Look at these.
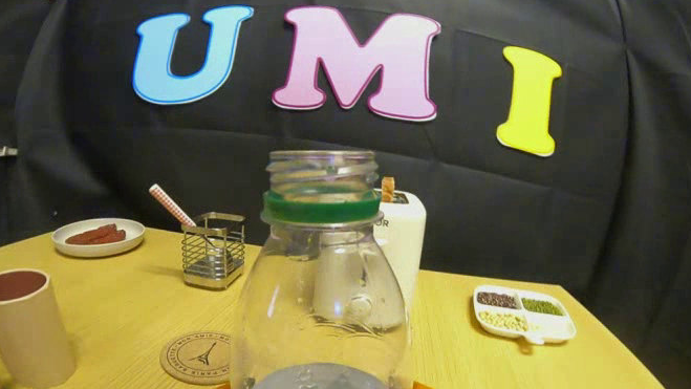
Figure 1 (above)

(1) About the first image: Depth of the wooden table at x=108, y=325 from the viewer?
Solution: 288 mm
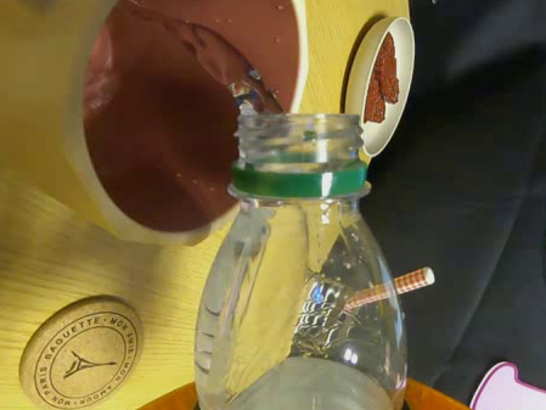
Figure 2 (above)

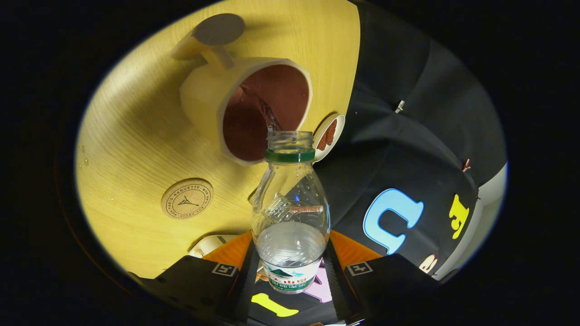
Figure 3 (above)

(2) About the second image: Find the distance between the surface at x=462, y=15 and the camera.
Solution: 650 mm
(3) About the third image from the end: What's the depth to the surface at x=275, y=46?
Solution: 679 mm
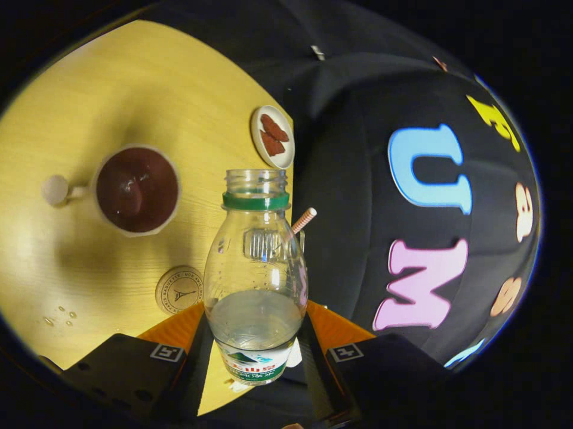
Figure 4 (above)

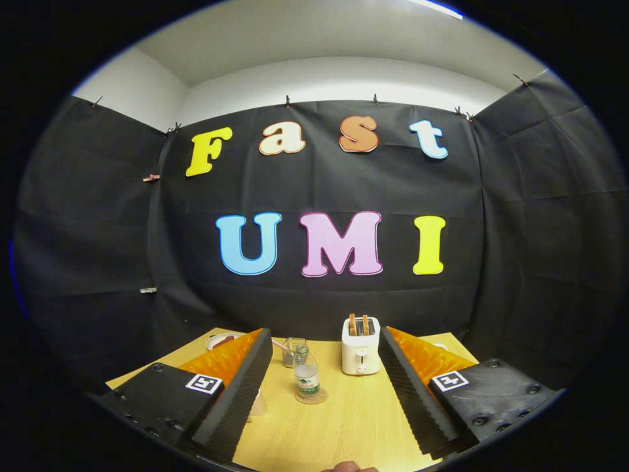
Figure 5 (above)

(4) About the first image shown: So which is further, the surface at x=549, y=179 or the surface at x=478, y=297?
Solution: the surface at x=549, y=179
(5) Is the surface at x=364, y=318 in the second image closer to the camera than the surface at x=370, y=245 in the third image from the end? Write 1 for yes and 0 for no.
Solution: 1
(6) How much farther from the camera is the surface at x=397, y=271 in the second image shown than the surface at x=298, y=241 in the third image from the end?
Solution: 459 mm
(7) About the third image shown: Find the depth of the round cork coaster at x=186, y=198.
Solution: 217 mm
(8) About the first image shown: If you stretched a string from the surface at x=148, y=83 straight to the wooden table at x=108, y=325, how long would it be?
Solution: 664 mm
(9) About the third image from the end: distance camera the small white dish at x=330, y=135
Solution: 494 mm
